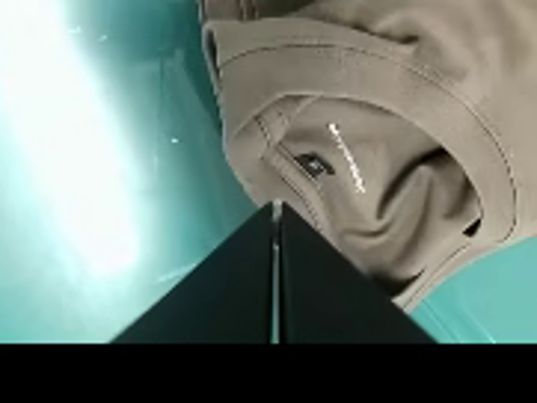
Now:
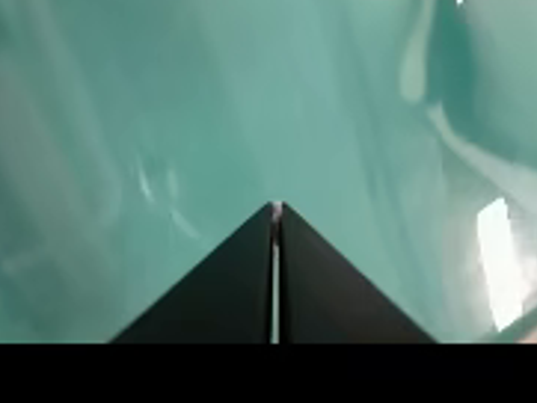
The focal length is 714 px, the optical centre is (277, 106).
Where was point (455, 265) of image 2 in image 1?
out of view
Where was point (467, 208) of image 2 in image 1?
out of view
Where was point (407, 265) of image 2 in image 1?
out of view
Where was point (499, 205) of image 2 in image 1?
out of view
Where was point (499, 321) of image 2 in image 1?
out of view
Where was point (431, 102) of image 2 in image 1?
out of view
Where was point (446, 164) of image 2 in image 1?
out of view
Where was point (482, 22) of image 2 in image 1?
out of view
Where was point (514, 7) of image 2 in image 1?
out of view
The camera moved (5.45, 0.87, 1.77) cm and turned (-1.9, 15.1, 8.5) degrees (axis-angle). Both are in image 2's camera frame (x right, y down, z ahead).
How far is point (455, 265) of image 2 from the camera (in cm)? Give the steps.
Same point in image 1: out of view, so can't triangulate
Depth by eye ≈ 53.3 cm
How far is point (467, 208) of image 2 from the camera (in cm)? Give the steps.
Same point in image 1: out of view, so can't triangulate
Depth by eye ≈ 52.4 cm
